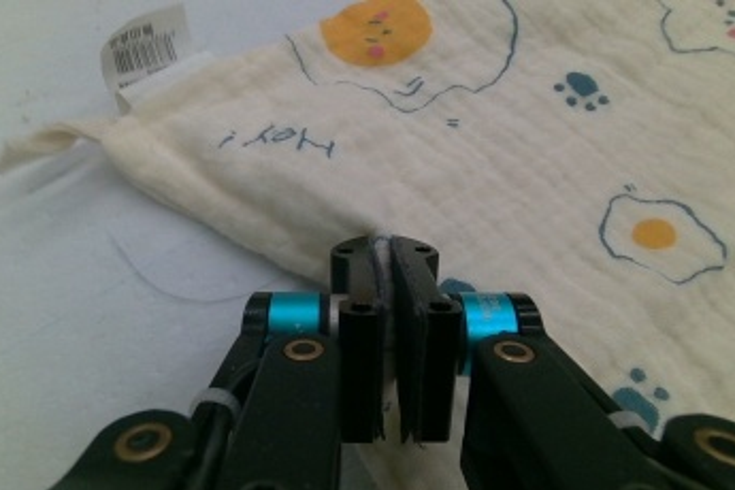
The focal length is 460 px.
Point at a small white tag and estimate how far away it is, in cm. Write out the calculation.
Location: (148, 45)
Endpoints: (102, 67), (186, 25)
Apparent size = √((186 - 102)² + (67 - 25)²) = 94 px
Physical size ≈ 2.7 cm
Depth = focal length × physical size / apparent size = 460 × 2.7 / 94 = 13.2 cm
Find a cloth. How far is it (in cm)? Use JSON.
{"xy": [546, 135], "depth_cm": 13.8}
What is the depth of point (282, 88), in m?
0.147
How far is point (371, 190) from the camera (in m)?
0.124
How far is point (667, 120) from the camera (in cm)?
14.0
